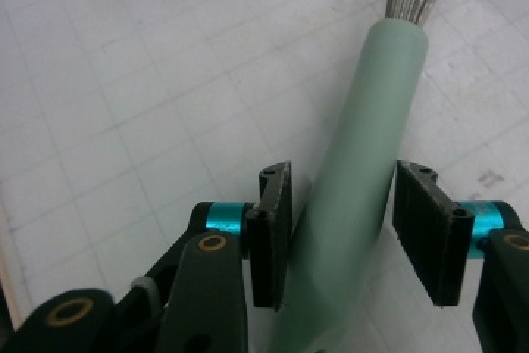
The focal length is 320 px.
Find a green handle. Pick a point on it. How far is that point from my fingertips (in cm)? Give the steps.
Where the fingertips would meet: pixel (337, 194), depth ~ 11.2 cm
Green handle: pixel (338, 228), depth ~ 7.8 cm
Ahead = object depth - fingertip depth = 7.8 - 11.2 = -3.4 cm
Right of the fingertips ~ -0.2 cm
Down from the fingertips ~ 0.6 cm
Straight-line distance = sqrt(ahead**2 + right**2 + down**2) = sqrt((-3.4)**2 + (-0.2)**2 + 0.6**2) = 3.5 cm
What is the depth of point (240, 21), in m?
0.140
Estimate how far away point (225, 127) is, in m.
0.124
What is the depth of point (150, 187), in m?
0.117
